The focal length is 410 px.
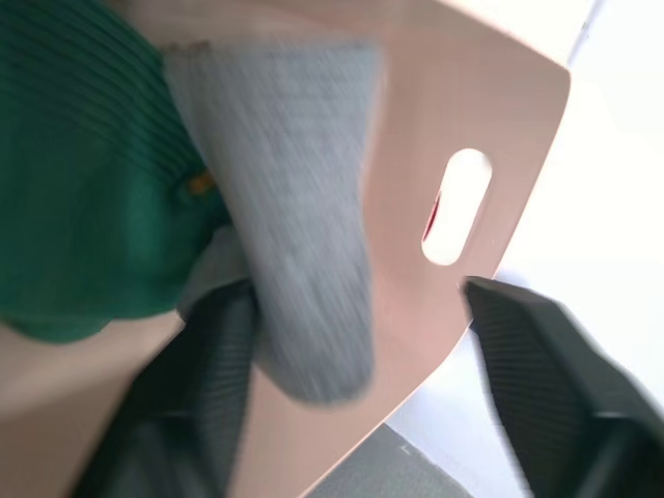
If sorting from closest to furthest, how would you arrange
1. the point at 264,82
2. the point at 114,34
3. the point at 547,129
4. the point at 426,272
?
the point at 264,82 → the point at 114,34 → the point at 547,129 → the point at 426,272

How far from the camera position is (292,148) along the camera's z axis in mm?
79

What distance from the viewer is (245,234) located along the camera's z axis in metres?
0.084

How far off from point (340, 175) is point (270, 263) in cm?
2.4

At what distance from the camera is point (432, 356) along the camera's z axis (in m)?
0.235

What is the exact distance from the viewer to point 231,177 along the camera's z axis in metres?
0.080

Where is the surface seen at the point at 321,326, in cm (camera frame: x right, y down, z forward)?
(-0.2, 1.7, 8.9)

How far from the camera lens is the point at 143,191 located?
120 millimetres

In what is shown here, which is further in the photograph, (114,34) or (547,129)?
(547,129)

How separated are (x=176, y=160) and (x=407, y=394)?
15.5 cm

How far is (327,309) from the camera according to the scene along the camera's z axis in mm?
89

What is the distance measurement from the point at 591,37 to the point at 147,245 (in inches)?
20.42

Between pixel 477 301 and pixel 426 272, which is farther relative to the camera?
pixel 426 272

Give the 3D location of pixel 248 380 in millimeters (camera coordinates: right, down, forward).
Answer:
(-18, 28, 87)

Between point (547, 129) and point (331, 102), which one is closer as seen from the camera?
point (331, 102)

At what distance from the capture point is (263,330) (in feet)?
0.297

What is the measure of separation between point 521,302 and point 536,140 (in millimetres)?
150

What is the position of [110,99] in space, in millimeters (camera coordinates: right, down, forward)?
(-57, -39, 103)

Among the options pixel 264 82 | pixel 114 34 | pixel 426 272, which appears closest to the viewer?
pixel 264 82

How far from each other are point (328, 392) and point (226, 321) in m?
0.032

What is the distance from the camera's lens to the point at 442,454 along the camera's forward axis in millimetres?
585

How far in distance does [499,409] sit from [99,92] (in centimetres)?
11.9

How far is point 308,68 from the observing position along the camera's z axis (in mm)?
79
